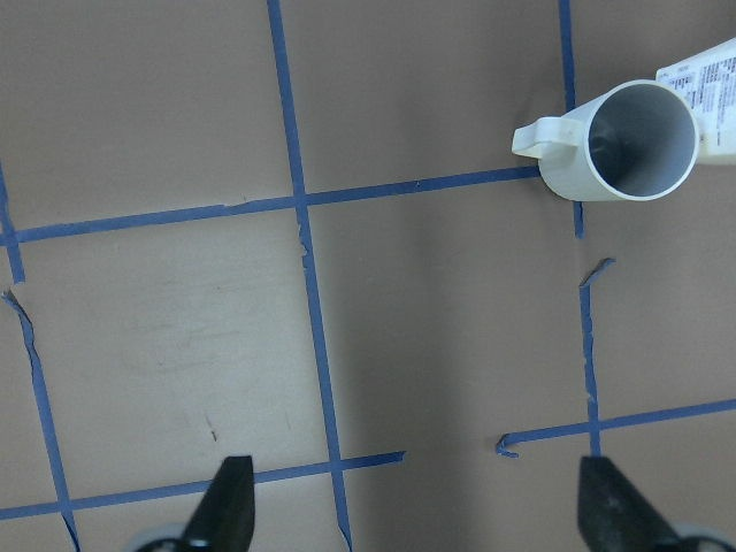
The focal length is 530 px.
- Straight-line distance, gripper fingertips to the cup near (627,144)?
1. 38.7 cm 2. 18.5 cm
- 1
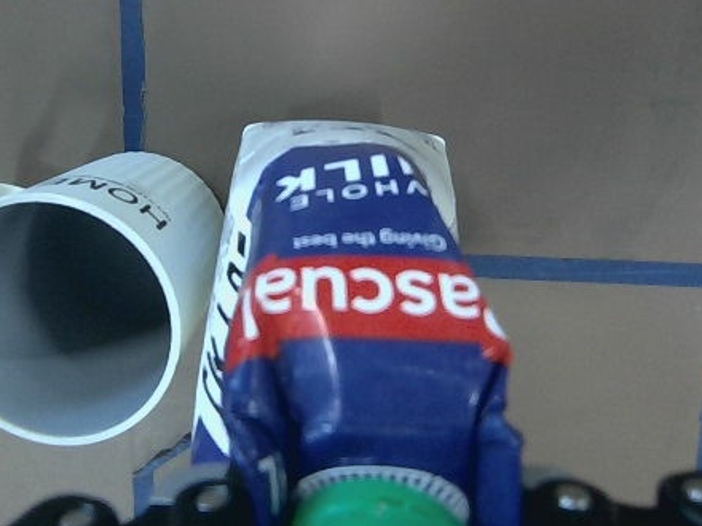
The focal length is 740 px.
- Straight-line distance, gripper fingertips to the cup near (66,284)?
1. 18.9 cm 2. 48.1 cm 3. 30.1 cm
- 1
